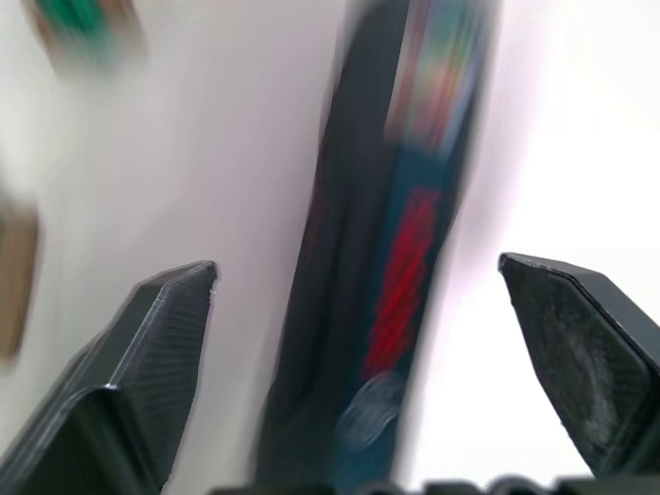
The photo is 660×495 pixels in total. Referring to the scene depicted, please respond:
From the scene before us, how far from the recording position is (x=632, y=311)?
0.066 m

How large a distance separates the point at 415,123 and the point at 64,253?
0.117 metres

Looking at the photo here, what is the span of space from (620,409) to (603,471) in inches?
0.45

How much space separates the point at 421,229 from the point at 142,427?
7.1 centimetres

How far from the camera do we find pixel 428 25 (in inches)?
3.84

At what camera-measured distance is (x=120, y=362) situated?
61mm

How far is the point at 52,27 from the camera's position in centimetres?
12.5

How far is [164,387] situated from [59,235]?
0.090m

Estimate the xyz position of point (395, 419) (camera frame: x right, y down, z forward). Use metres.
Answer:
(0.016, 0.044, 0.101)

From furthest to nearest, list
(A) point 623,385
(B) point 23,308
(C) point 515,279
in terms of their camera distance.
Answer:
(B) point 23,308, (C) point 515,279, (A) point 623,385

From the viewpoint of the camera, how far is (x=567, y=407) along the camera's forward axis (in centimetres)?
7.5

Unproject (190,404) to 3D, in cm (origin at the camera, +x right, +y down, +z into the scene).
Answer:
(-2.8, 3.2, 8.1)

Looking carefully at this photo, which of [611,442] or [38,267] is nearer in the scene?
[611,442]

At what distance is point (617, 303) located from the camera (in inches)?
2.67

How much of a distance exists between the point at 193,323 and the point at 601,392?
0.077m

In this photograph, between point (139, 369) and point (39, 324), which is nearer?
point (139, 369)

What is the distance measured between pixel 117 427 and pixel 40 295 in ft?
0.312

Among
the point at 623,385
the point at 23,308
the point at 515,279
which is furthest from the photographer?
the point at 23,308

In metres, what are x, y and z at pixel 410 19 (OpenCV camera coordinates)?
(0.020, -0.055, 0.098)

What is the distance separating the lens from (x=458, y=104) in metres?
0.100

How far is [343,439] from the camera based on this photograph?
9.8 centimetres

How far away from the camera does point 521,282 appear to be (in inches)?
3.61

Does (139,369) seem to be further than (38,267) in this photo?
No
